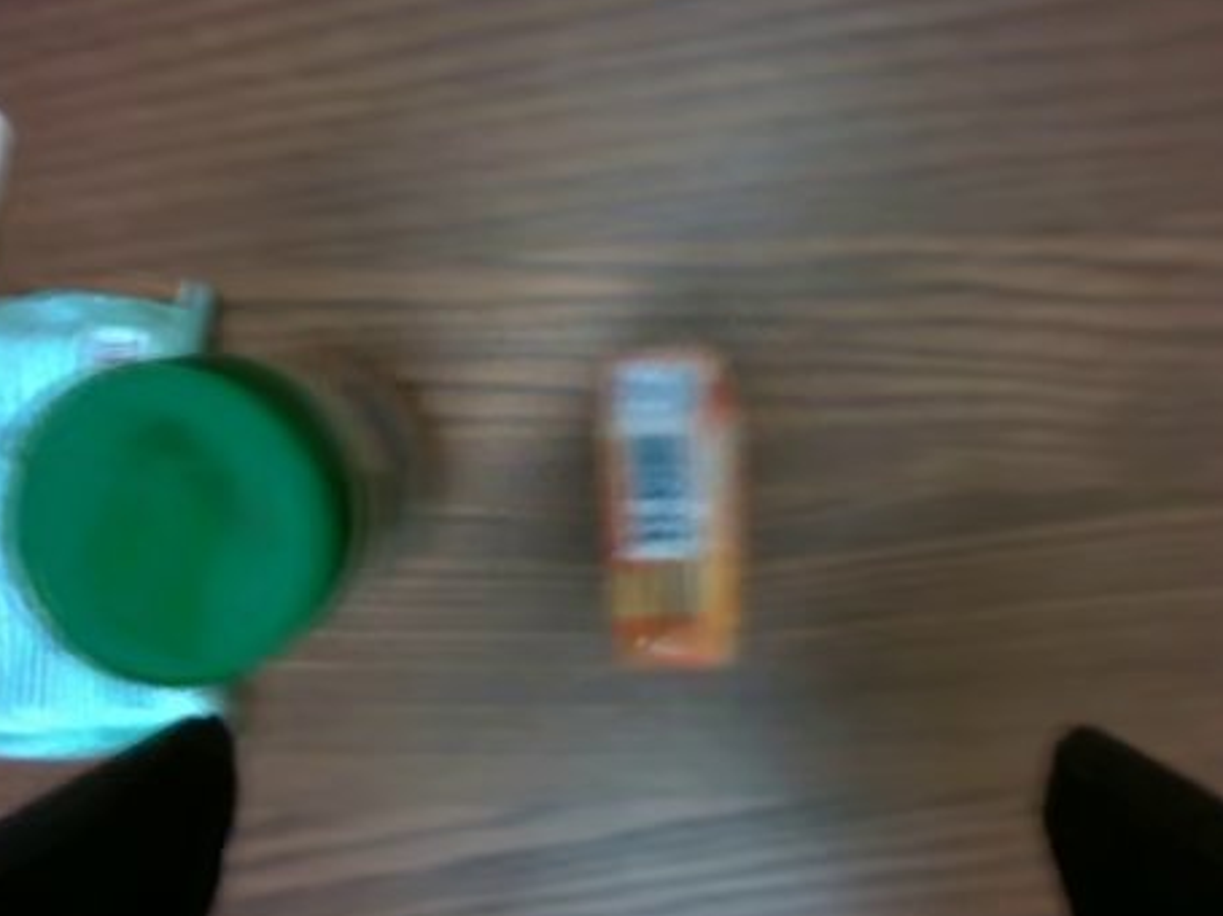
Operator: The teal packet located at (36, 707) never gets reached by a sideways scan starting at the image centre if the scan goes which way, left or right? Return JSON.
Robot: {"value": "right"}
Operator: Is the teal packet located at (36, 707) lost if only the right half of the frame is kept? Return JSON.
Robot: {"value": "yes"}
